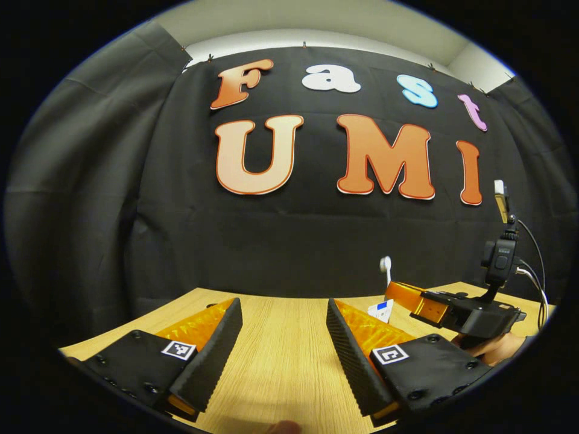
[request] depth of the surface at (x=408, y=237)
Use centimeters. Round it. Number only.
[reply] 61
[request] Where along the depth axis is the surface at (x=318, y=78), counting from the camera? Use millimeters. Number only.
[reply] 688
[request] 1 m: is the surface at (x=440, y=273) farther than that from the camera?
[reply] no
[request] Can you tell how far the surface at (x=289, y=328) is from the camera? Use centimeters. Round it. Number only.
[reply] 41
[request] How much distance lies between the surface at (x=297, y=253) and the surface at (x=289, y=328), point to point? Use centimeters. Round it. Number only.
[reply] 30
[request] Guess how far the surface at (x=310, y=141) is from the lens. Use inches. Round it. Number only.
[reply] 26
